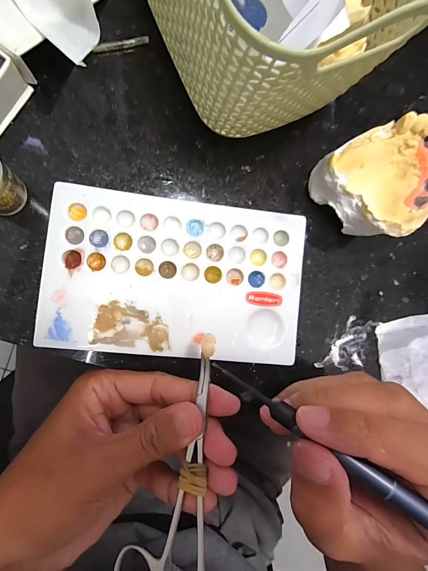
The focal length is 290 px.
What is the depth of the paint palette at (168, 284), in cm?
17.9
